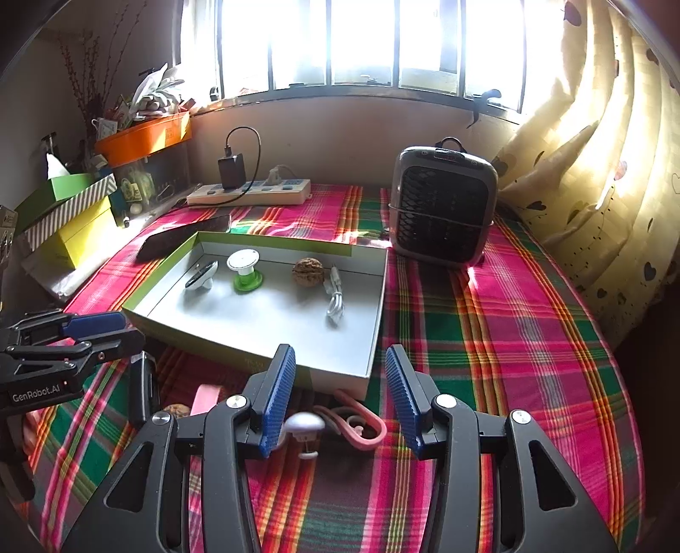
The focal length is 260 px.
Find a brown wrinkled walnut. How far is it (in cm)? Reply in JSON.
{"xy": [308, 271], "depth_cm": 25.4}
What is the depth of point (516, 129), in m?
0.38
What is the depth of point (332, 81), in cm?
43.8
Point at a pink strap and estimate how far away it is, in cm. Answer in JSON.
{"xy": [374, 421], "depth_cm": 14.9}
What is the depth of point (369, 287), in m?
0.27
